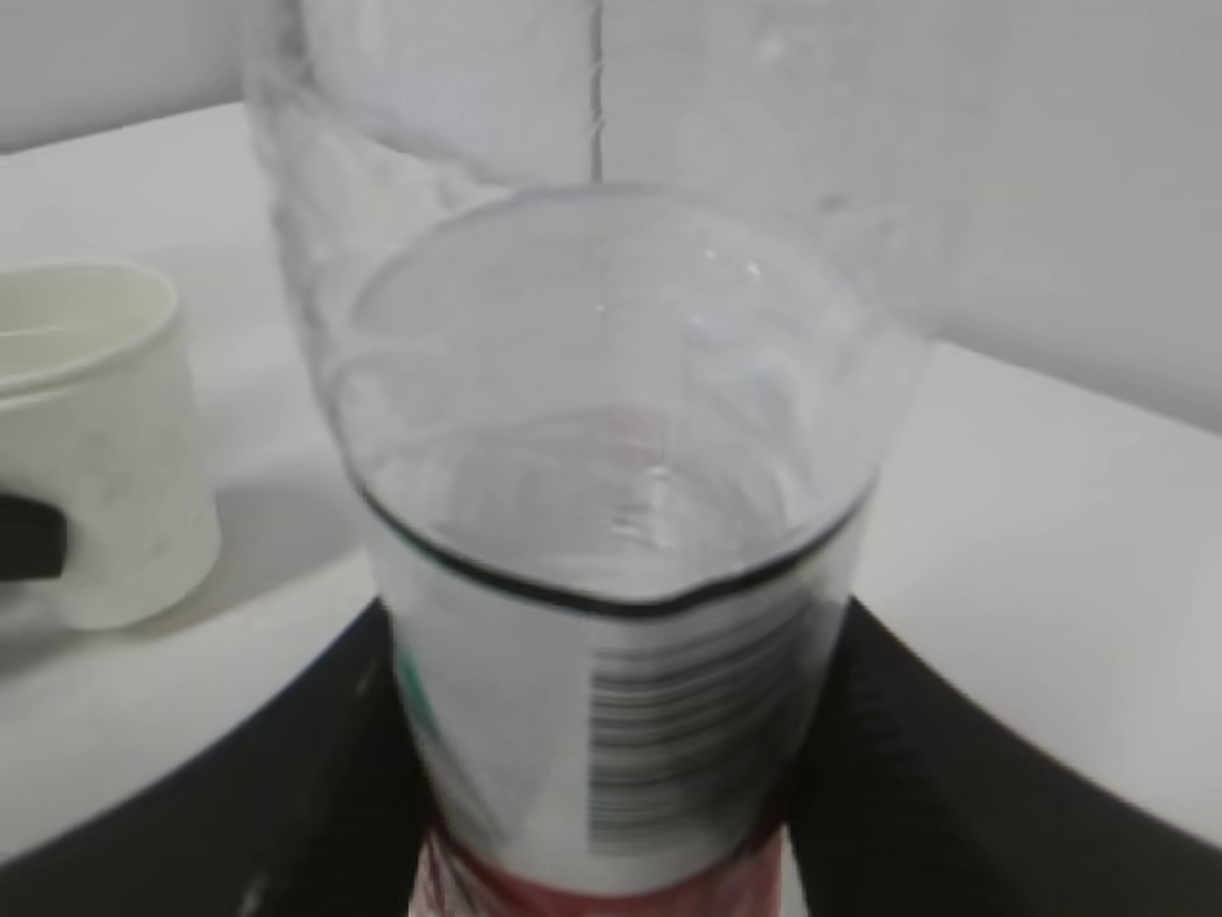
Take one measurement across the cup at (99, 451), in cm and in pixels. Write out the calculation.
Physical size: about 11.4 cm
Opposite edges: (66, 264), (131, 623)
Size in pixels = sqrt((131 - 66)^2 + (623 - 264)^2) = 365 px
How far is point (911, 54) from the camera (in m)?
0.405
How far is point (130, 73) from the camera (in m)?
0.783
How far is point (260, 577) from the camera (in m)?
0.306
